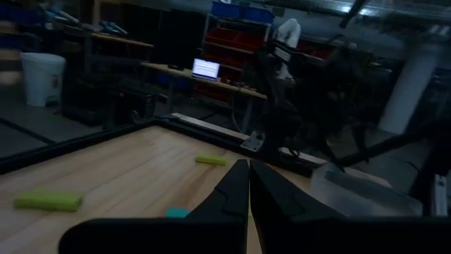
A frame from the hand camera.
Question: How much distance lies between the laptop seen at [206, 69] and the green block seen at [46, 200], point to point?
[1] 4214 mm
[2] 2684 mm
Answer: [2]

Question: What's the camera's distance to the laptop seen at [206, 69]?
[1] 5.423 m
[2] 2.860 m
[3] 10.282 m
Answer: [2]

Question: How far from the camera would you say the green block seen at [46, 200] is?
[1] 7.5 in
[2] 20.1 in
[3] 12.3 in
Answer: [3]

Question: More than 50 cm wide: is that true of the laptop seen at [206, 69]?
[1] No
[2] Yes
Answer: [1]

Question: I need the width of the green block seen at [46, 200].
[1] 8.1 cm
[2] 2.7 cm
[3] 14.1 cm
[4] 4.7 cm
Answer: [2]

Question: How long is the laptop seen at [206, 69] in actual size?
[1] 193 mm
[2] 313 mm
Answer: [2]

